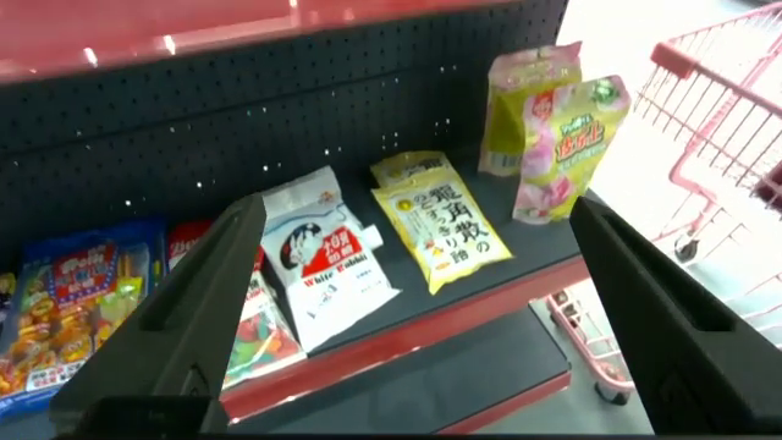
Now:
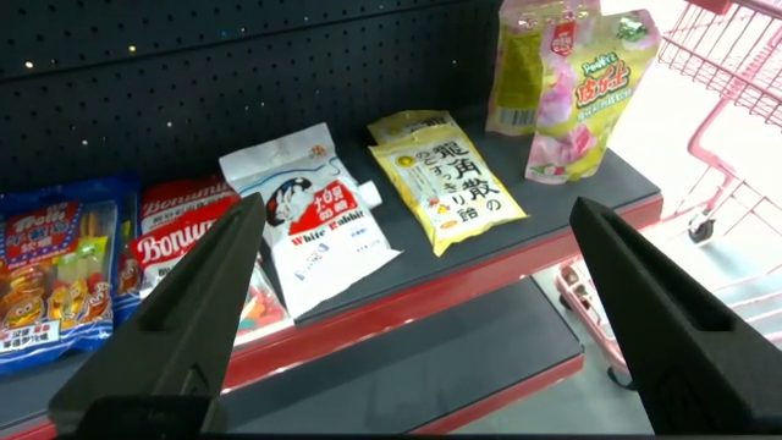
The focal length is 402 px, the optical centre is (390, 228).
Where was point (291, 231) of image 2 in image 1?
[303, 274]
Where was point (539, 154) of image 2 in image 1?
[524, 199]
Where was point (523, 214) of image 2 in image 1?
[509, 255]
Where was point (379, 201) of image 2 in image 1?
[380, 242]
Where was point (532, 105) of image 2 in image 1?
[519, 151]
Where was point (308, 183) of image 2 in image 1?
[318, 229]
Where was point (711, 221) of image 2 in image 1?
[695, 242]
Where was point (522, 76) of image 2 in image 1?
[510, 127]
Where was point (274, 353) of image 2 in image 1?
[288, 383]
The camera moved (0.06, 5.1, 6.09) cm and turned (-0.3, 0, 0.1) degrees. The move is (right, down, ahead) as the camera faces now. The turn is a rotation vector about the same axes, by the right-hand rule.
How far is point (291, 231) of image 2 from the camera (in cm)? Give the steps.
In image 1: (303, 274)
Lens distortion: small
With the camera's turn undone = (303, 274) rotated by (0.3, 0, -0.1) degrees = (303, 272)
Disparity in y = 272 − 231 = 41 px
Pixels from centre = 272 − 228 = 44 px
Depth = (focal length × move down − pixels from centre × move ahead) / disparity = (402 × 5.1 − 44 × 6.09) / 41 = (2050.2 − 267.96) / 41 = 1782.24 / 41 = 43.5 cm
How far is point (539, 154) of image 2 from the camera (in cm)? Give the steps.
In image 1: (524, 199)
Lens distortion: small
With the camera's turn undone = (524, 199) rotated by (0.3, 0, -0.1) degrees = (524, 197)
Disparity in y = 197 − 154 = 43 px
Pixels from centre = 197 − 228 = -31 px
Depth = (focal length × move down − pixels from centre × move ahead) / disparity = (402 × 5.1 − (-31) × 6.09) / 43 = (2050.2 − (-188.79)) / 43 = 2238.99 / 43 = 52.1 cm
